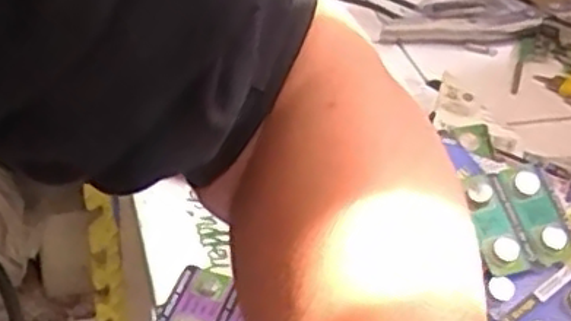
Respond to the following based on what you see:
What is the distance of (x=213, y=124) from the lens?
223 mm

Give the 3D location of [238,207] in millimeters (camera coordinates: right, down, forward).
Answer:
(-15, 16, 268)

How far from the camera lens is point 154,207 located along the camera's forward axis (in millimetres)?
460

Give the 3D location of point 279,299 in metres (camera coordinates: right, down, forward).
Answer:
(-0.002, 0.039, 0.227)

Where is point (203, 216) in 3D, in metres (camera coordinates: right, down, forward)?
(-0.045, 0.031, 0.457)

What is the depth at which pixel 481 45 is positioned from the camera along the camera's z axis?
0.64 meters

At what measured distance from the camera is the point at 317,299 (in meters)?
0.22

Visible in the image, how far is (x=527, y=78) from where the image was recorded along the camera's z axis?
61.0 cm

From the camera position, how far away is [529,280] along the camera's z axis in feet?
1.21

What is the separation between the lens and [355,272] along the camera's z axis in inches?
8.60

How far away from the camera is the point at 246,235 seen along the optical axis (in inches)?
10.36

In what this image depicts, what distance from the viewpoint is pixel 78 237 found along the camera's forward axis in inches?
47.24
